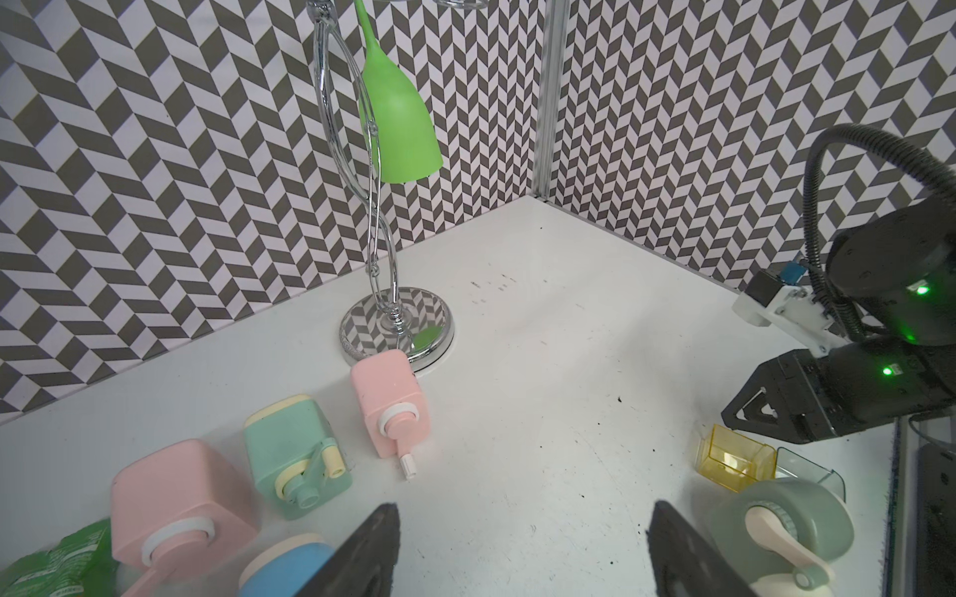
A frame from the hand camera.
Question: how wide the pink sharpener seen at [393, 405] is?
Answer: 0.055 meters

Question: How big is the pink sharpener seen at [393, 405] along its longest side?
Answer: 0.113 meters

